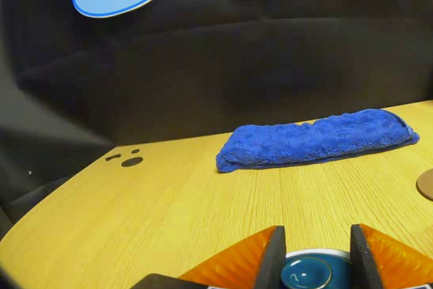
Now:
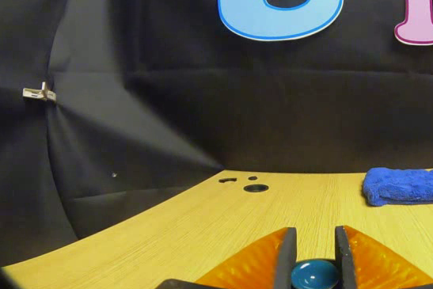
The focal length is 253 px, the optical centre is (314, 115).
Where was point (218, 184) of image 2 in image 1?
[104, 162]
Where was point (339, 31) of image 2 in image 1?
out of view
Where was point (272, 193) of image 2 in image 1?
[143, 165]
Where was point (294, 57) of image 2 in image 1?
[139, 25]
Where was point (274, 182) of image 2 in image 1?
[150, 153]
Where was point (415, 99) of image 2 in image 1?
[272, 48]
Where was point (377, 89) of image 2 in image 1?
[226, 43]
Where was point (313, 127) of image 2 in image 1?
[172, 93]
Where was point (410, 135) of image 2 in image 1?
[274, 88]
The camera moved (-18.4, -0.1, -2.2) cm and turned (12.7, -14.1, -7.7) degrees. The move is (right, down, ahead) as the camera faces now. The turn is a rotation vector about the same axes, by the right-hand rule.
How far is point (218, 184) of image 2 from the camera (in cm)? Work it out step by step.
In image 1: (104, 162)
Lens distortion: too large to triangulate
Estimated depth ~ 53.6 cm
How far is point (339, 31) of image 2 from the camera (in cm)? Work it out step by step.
In image 1: out of view, so can't triangulate
Estimated depth ~ 53.8 cm
